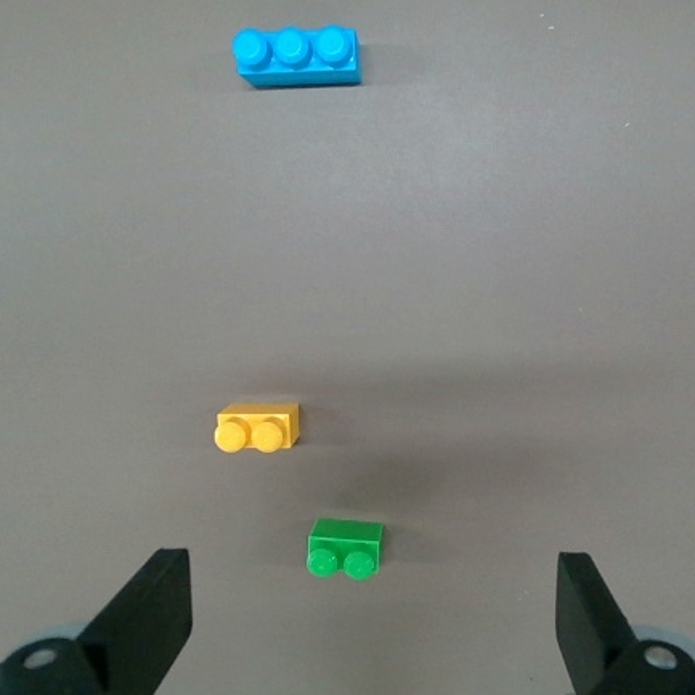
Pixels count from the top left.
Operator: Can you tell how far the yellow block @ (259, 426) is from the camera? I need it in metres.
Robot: The distance between the lens and the yellow block @ (259, 426) is 0.515 metres.
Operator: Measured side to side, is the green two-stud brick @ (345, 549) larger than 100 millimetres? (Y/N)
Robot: N
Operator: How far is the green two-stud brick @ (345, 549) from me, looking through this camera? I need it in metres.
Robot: In camera coordinates, the green two-stud brick @ (345, 549) has a depth of 0.537 metres.
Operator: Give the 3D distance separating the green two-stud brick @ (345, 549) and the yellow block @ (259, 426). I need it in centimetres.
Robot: The distance separating the green two-stud brick @ (345, 549) and the yellow block @ (259, 426) is roughly 13.2 centimetres.
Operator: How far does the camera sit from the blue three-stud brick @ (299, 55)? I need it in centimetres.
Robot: The blue three-stud brick @ (299, 55) is at a depth of 47.4 centimetres.
